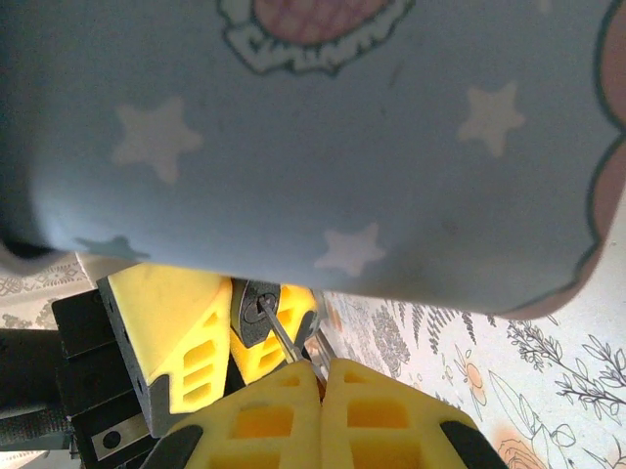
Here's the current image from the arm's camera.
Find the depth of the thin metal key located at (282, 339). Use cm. That's 11.5 cm.
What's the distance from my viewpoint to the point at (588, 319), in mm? I'd say 98 mm.
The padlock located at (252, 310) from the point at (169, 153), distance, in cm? Around 7.3 cm, point to point.
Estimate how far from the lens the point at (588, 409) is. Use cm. I'd estimate 10.4 cm.
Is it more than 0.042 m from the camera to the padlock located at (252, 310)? yes
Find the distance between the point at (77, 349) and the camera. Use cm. Approximately 14.5 cm.
